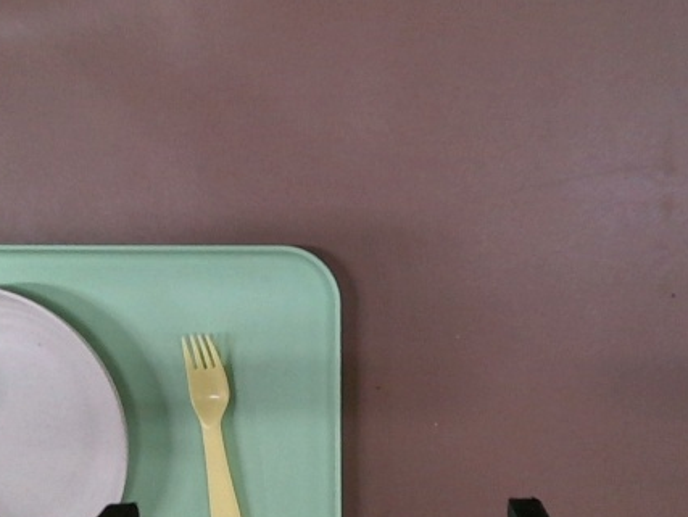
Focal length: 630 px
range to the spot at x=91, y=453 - 0.403 metres.
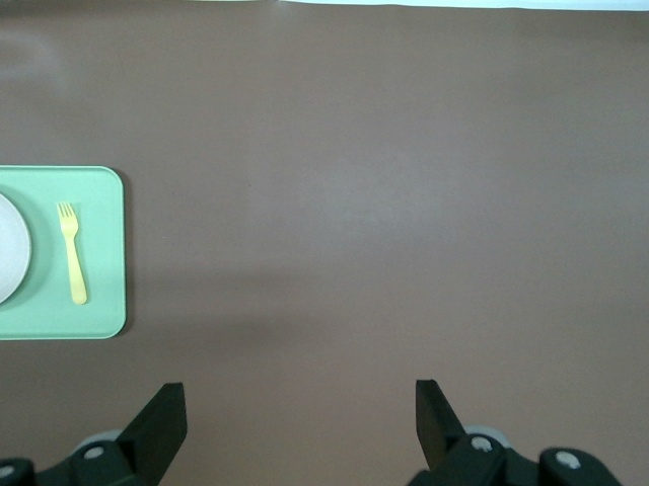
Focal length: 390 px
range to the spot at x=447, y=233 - 0.619 metres.
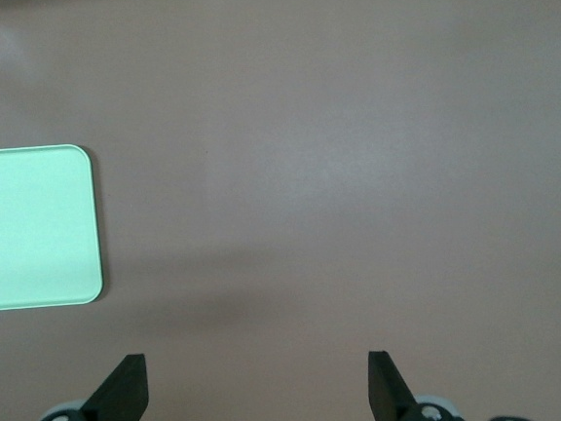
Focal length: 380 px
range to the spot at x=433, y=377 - 0.638 metres.
